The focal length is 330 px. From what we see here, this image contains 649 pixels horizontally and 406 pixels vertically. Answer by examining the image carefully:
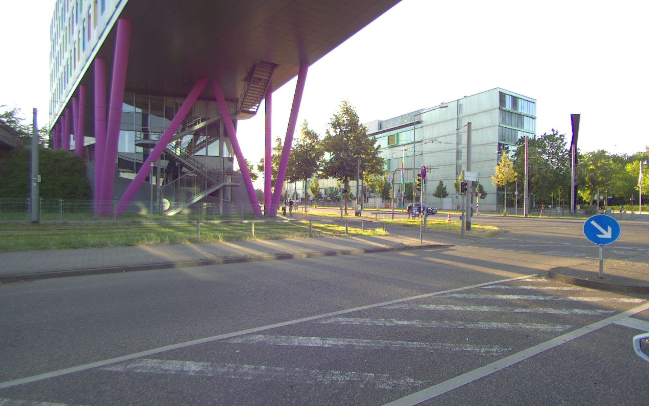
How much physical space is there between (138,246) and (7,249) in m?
3.19

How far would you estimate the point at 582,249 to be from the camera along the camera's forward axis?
11.8m

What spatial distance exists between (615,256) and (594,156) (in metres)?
56.7

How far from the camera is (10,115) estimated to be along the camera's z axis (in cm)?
5062

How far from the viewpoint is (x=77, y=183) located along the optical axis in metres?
29.6

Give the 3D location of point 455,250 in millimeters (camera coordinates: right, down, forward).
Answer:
(4492, 1529, 11645)

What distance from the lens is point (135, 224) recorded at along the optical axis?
64.9 ft

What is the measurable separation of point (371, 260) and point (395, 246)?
11.6 ft

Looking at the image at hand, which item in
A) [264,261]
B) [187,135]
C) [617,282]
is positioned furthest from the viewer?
[187,135]

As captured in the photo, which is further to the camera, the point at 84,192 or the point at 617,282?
the point at 84,192

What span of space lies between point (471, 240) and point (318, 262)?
955 centimetres

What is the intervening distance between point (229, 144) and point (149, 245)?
27.0 m

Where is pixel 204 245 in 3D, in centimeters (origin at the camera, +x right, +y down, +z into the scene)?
(-400, 125, 1084)

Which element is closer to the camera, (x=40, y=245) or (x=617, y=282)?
(x=617, y=282)

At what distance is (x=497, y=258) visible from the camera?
32.6ft

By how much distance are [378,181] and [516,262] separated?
50.1 meters

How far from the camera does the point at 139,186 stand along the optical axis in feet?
108

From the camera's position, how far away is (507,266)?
8480mm

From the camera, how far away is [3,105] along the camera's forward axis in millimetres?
44342

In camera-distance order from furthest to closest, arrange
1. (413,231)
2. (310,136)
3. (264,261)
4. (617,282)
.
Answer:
(310,136)
(413,231)
(264,261)
(617,282)

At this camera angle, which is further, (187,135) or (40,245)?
(187,135)

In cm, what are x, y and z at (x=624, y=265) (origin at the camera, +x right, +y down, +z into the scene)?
(711, 137, 797)

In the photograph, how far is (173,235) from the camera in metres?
13.0
